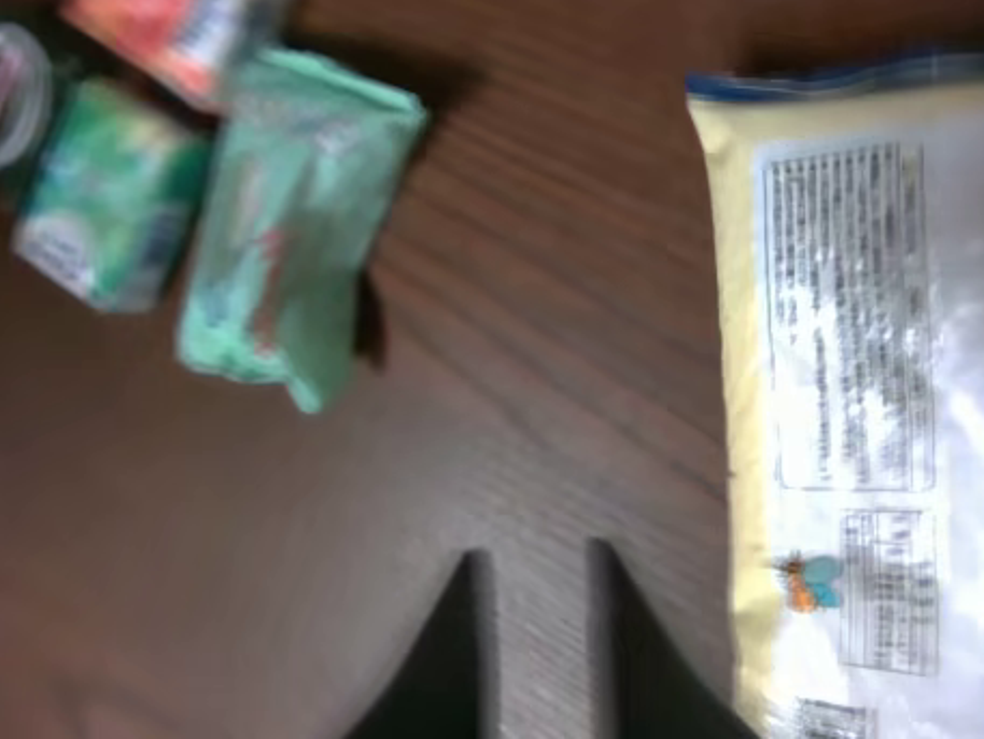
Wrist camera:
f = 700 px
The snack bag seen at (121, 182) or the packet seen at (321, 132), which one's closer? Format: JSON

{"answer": "packet"}

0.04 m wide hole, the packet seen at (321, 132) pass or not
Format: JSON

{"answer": false}

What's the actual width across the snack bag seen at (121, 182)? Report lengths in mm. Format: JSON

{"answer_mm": 55}

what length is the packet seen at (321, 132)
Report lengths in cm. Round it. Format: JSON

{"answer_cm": 11}

